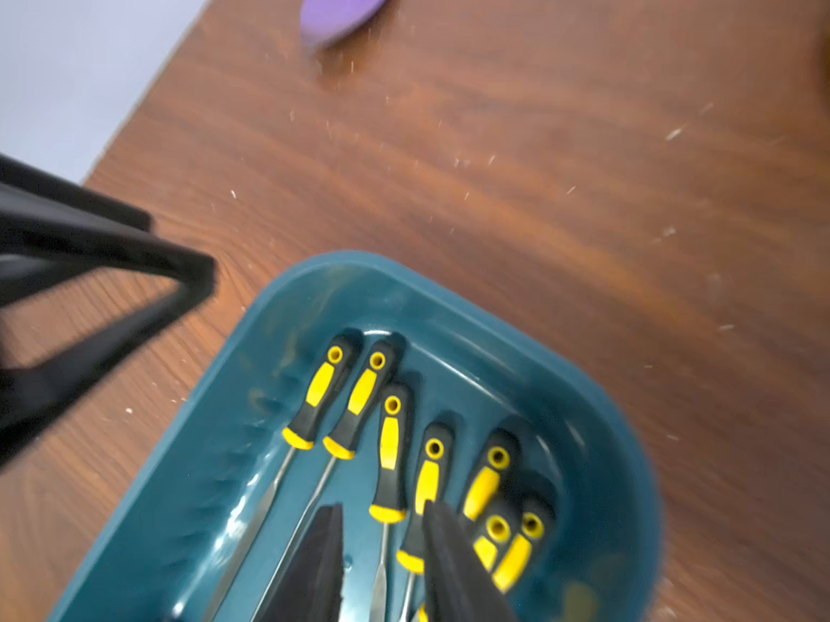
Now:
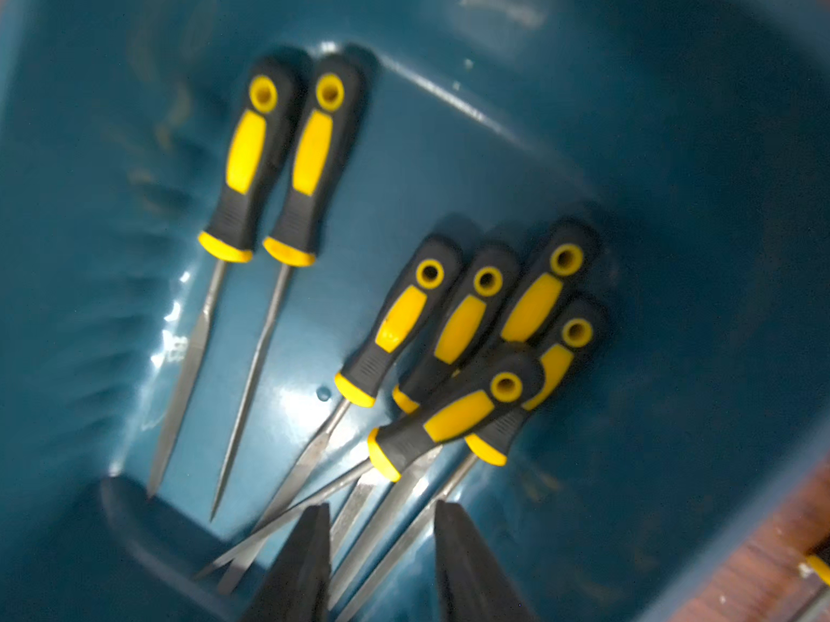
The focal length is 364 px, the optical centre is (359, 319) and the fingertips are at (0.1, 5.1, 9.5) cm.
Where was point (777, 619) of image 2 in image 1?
out of view
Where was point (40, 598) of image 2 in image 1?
out of view
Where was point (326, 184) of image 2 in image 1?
[368, 410]
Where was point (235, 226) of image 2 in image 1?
[306, 426]
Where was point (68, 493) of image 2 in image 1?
out of view
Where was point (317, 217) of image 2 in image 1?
[359, 428]
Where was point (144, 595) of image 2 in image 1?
out of view
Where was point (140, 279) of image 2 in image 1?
[239, 454]
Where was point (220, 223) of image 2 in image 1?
[297, 423]
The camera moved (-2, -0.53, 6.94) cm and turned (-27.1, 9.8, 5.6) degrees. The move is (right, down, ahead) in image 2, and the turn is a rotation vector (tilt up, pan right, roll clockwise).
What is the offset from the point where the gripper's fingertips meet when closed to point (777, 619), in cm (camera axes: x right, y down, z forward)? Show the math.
Same point in image 1: out of view, so can't triangulate
Depth ≈ 14.0 cm
Right of the camera ≈ 16.2 cm
Down from the camera ≈ 10.9 cm
From the fingertips = (right, down, depth) − fingertips = (16.2, 10.9, 14.0) − (0.1, 5.1, 9.5) = (16.1, 5.8, 4.5) cm
If I closed now, would that point be between the fingertips? no
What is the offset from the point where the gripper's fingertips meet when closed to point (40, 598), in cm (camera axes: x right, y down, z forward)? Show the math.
Same point in image 1: out of view, so can't triangulate
Depth ≈ 13.4 cm
Right of the camera ≈ -11.8 cm
Down from the camera ≈ 9.6 cm
From the fingertips = (right, down, depth) − fingertips = (-11.8, 9.6, 13.4) − (0.1, 5.1, 9.5) = (-11.9, 4.5, 3.9) cm
If I closed now, would that point be between the fingertips? no
